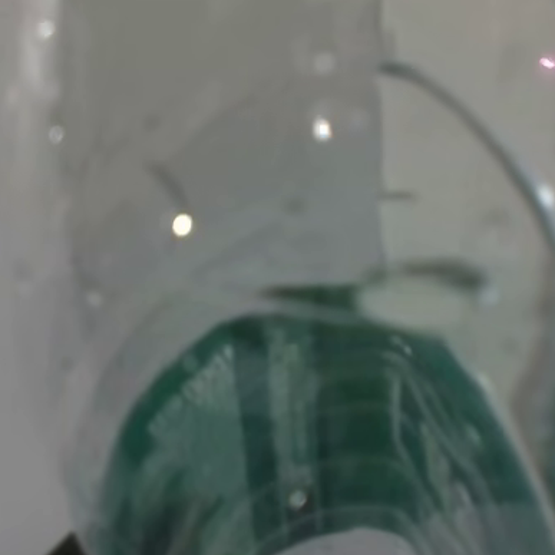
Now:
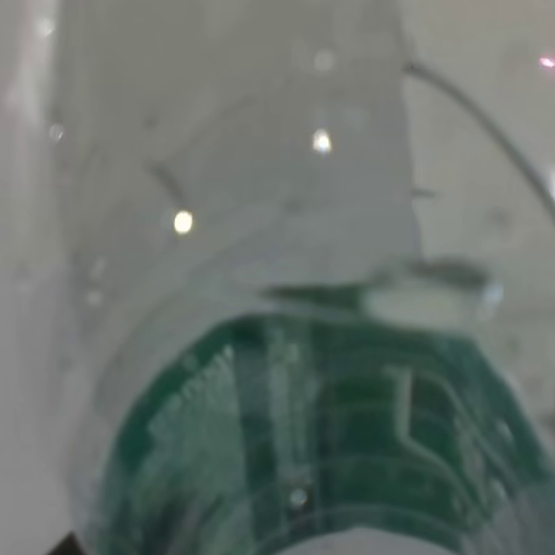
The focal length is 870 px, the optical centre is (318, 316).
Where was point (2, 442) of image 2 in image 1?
out of view
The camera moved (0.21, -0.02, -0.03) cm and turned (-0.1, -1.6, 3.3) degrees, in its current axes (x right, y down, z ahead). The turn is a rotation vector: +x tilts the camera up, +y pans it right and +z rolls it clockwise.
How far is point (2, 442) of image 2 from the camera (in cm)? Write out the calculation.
In image 1: out of view, so can't triangulate
Depth ~ 21.6 cm
